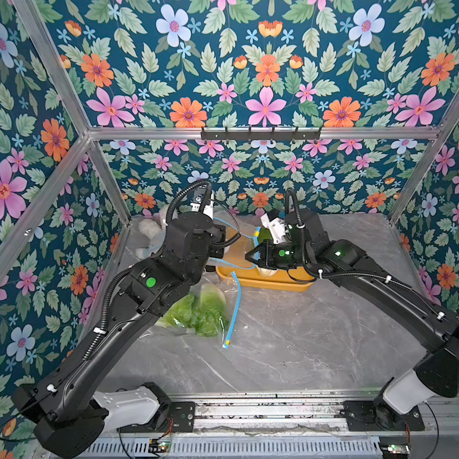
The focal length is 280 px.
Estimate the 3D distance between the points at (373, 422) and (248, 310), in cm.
46.3
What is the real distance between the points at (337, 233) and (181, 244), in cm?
91.2
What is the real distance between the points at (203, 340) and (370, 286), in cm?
58.6
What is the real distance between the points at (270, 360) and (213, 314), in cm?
22.8
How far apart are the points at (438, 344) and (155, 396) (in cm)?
58.5
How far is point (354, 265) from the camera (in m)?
0.52
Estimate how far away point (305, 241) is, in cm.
56.3
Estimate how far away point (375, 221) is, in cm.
122.6
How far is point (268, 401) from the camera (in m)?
0.78
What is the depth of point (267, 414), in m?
0.77
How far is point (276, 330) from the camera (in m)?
0.91
